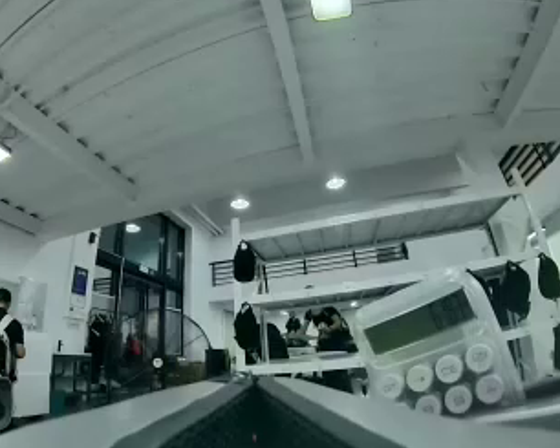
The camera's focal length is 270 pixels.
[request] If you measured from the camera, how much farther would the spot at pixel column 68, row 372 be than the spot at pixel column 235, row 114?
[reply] Approximately 2.6 feet.
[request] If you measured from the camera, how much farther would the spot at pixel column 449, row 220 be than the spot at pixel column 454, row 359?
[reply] Approximately 5.7 feet.
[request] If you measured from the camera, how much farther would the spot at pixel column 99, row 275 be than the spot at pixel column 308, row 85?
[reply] Approximately 8.0 feet.
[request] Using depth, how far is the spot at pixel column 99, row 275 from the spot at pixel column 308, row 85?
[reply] I get 15.5 feet.
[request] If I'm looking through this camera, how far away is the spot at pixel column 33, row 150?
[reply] It's 6.5 feet away.
